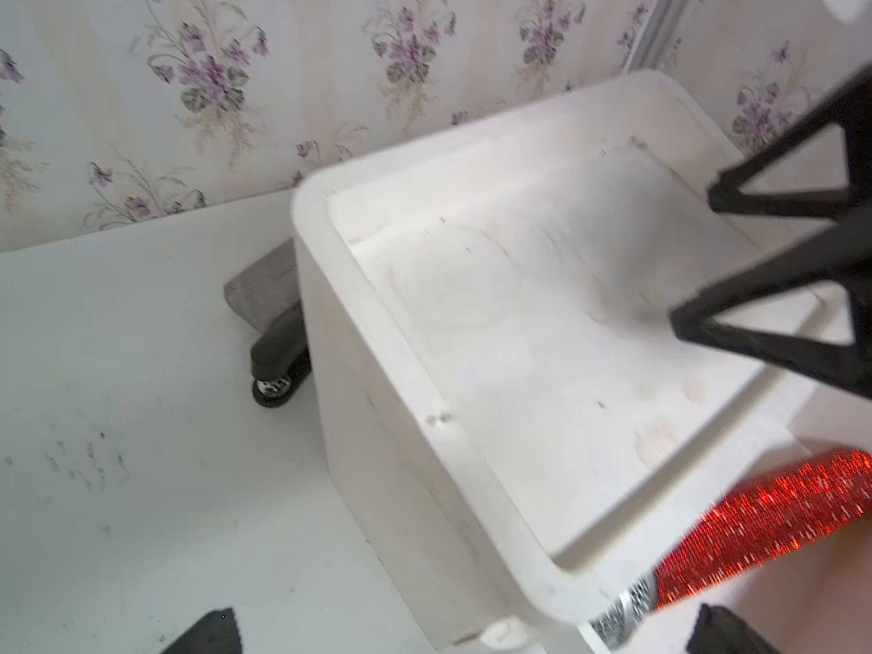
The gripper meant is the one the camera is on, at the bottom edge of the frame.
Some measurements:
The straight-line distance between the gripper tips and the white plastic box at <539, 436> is 11 centimetres.
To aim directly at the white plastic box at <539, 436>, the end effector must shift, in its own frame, down.
